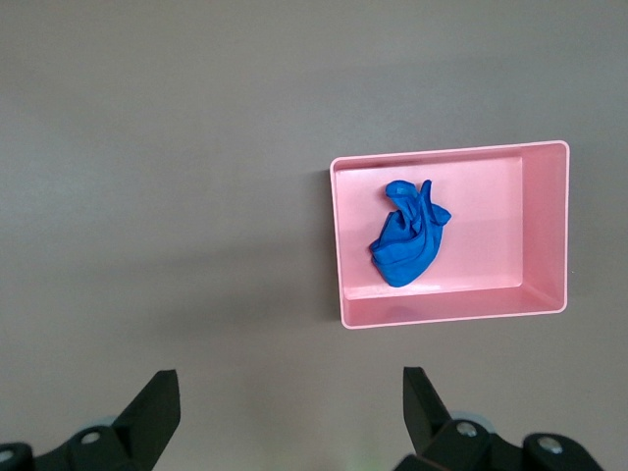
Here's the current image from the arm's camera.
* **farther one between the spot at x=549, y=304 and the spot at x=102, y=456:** The spot at x=549, y=304
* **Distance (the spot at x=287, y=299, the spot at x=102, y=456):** 21.5 inches
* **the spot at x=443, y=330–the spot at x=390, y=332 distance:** 3.5 inches
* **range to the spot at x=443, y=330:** 25.4 inches
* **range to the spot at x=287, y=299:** 25.1 inches
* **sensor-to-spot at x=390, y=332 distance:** 25.4 inches
